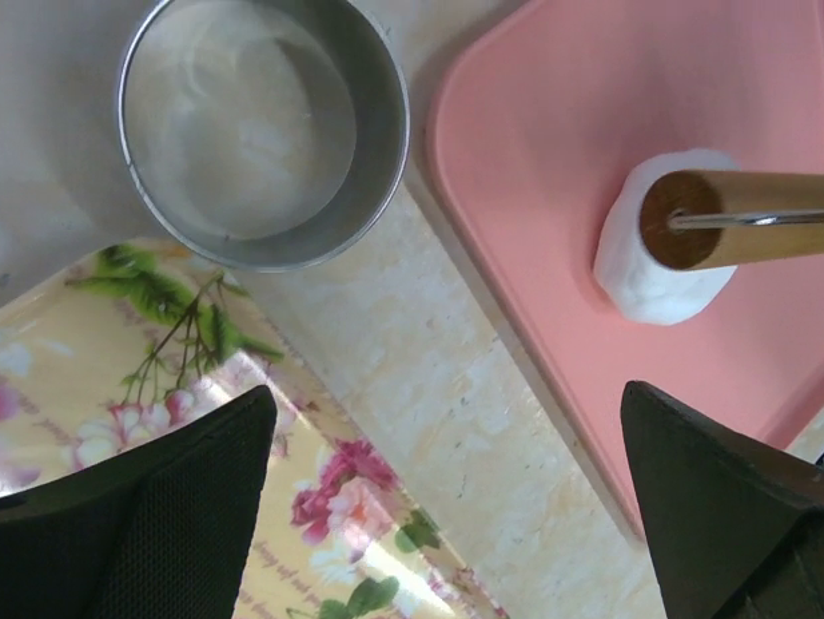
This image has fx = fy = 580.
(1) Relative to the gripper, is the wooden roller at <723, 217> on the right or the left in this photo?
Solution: Right.
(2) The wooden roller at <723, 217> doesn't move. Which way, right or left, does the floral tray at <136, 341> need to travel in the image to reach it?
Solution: Right.
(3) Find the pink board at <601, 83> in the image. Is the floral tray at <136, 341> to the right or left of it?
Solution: Left.
